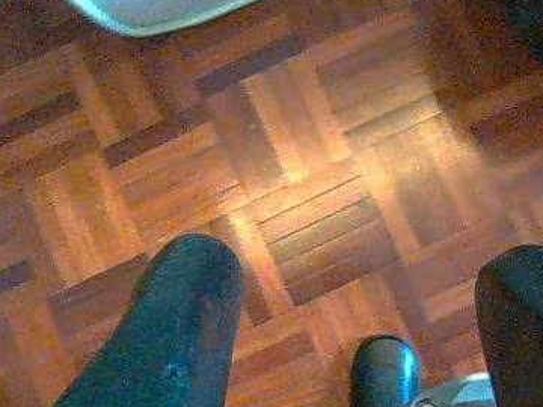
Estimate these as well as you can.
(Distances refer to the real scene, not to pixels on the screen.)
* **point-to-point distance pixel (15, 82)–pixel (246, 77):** 26.6 centimeters
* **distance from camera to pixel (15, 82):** 72.3 centimeters
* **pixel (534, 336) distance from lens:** 7.8 centimeters
